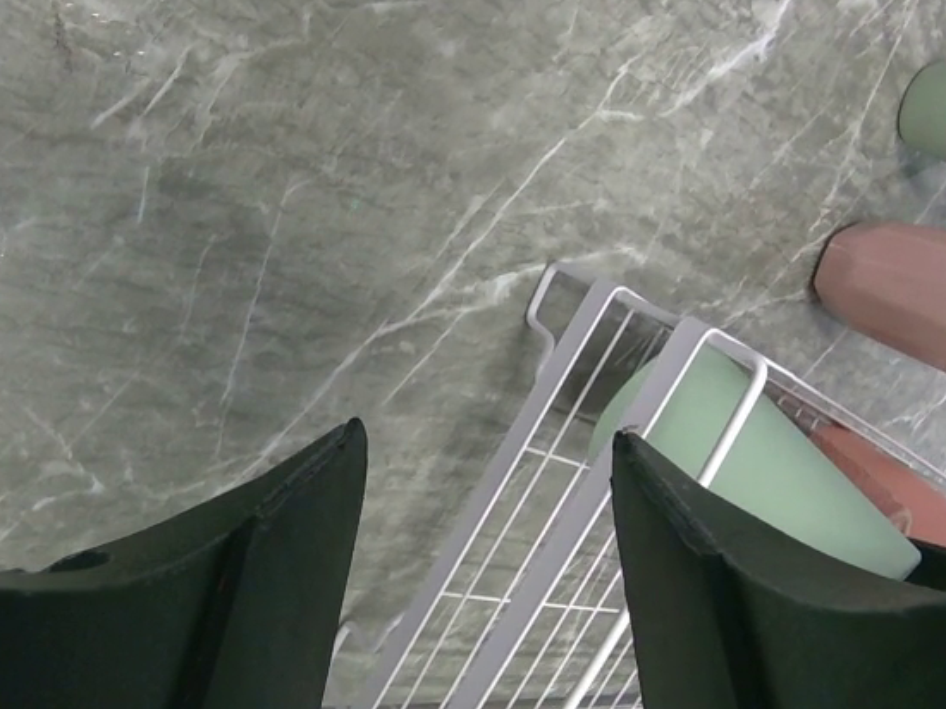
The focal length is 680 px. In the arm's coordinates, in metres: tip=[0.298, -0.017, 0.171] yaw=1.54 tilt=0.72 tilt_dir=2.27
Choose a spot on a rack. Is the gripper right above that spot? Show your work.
Rack: pixel (492, 659)
Going straight down, the gripper lands at: (288, 265)
Gap right in the picture ≈ 0.036 m
Gap up in the picture ≈ -0.146 m
Picture right, in the arm's axes = (cos(yaw), sin(yaw)) = (cos(1.54), sin(1.54)) = (0.031, 1.000)
Picture up, in the arm's axes = (-sin(yaw), cos(yaw)) = (-1.000, 0.031)
Move = gap right × picture right + gap up × picture up = 0.036 × (0.031, 1.000) + (-0.146) × (-1.000, 0.031) = (0.147, 0.031) m
Target = tip + move = (0.298, -0.017) + (0.147, 0.031) = (0.445, 0.014) m
Length of the move = √(0.147² + 0.031²) = 0.150 m
Lined up (within 0.02 m)? 0.150 ≥ 0.02, so no
